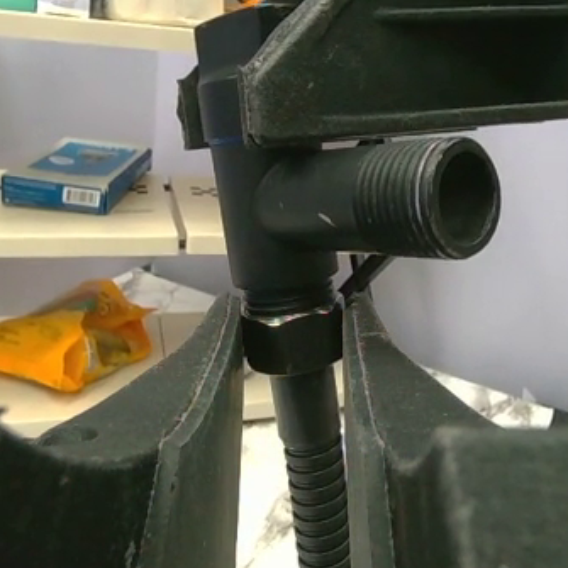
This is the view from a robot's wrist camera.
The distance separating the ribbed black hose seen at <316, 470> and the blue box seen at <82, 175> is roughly 0.660 meters.
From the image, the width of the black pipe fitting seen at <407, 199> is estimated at 0.018 meters.
